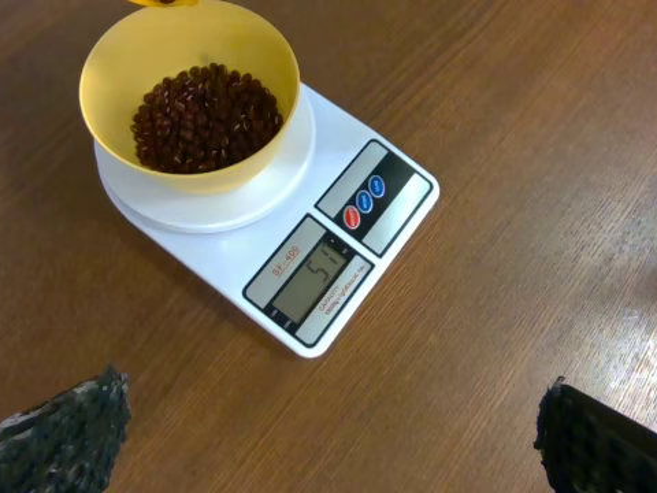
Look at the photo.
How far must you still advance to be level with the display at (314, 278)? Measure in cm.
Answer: 17.4 centimeters
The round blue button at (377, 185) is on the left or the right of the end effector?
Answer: right
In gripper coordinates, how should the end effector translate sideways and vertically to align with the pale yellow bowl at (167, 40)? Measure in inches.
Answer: left 4.2 inches, up 2.6 inches
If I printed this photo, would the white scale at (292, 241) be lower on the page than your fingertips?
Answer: nope
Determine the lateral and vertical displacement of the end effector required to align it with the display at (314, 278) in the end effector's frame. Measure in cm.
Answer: left 1.6 centimeters, down 7.0 centimeters
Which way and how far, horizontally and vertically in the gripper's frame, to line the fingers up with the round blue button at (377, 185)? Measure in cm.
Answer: right 2.6 centimeters, down 2.4 centimeters
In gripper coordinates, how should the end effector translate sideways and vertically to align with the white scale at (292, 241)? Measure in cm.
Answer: left 3.0 centimeters, down 5.0 centimeters
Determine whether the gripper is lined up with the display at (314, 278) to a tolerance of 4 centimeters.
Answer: nope
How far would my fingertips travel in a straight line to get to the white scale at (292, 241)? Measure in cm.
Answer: 19.6 centimeters
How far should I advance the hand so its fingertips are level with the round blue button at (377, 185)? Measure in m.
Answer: 0.222 meters
